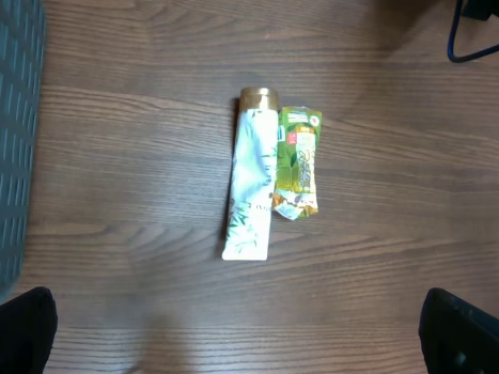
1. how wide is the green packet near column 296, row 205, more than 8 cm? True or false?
False
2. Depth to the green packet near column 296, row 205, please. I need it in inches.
Approximately 16.5 in
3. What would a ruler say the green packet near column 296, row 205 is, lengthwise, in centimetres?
Approximately 14.0 cm
